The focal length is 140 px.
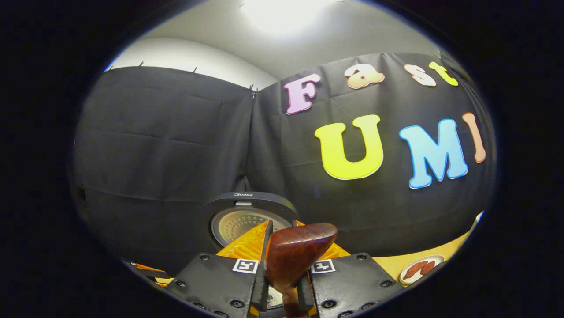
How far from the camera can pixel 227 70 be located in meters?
1.28

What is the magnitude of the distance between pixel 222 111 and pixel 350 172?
3.114ft

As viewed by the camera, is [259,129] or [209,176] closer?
[209,176]

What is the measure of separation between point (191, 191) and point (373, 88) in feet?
4.05

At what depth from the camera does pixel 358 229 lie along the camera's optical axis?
0.49 m

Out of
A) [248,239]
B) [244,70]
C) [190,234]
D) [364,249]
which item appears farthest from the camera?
[244,70]

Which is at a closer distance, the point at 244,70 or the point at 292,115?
the point at 292,115

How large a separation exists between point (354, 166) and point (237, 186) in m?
0.66

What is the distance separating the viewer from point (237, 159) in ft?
2.83

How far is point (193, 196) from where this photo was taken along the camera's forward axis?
2.315ft

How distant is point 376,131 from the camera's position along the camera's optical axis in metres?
0.51

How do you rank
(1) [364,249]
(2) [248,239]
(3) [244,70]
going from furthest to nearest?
(3) [244,70]
(1) [364,249]
(2) [248,239]

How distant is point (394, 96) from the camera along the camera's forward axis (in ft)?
1.55

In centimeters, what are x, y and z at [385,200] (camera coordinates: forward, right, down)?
(45.0, 41.5, 17.6)

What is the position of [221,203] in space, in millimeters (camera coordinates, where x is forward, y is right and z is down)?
(213, -106, 80)

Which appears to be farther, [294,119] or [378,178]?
[294,119]

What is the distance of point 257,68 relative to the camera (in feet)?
5.64

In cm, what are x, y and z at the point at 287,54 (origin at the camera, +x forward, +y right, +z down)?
(147.3, 4.5, -175.1)

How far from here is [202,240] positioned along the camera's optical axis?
0.63 metres

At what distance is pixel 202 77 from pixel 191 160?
31.01 inches

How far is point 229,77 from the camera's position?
1.29 meters

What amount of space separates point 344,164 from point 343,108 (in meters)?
0.33

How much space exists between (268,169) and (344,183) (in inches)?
16.95
